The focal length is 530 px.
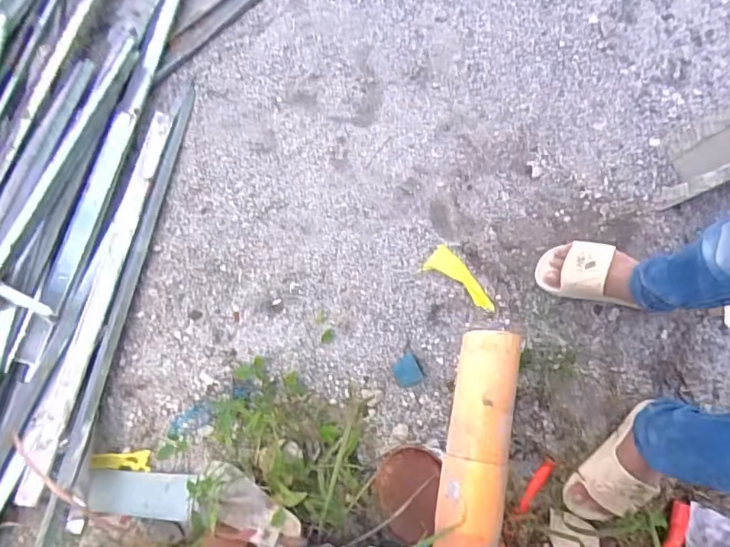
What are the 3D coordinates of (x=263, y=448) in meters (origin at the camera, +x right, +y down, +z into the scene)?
(-0.191, 0.327, 0.999)

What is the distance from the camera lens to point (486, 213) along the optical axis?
112.5 centimetres

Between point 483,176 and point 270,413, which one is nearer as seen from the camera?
point 270,413

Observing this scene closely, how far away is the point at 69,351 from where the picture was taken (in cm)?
101.2

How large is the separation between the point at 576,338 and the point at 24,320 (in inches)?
42.45

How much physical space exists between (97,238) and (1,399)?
0.34 meters

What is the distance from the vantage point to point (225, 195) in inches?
44.24

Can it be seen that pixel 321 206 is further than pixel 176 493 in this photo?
Yes

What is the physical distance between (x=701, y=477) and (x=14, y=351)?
121.9 cm

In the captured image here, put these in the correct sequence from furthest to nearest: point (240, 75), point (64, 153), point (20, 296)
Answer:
point (240, 75), point (64, 153), point (20, 296)

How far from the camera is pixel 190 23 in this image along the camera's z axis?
46.76 inches

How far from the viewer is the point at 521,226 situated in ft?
3.68

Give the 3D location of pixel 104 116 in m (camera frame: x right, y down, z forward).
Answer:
(-0.523, -0.316, 1.072)

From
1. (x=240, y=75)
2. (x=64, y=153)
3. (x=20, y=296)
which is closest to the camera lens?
(x=20, y=296)

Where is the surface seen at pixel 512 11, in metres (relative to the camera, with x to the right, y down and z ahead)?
(0.334, -0.591, 1.204)

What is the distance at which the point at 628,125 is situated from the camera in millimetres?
1165

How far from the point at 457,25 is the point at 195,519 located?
114.1 centimetres

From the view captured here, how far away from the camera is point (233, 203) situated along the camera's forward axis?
112.2 cm

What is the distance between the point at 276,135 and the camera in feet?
3.80

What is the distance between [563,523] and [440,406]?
11.76 inches

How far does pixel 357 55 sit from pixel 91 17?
582 millimetres

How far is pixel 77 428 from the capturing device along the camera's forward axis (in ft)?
3.26

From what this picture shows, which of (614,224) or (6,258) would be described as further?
(614,224)
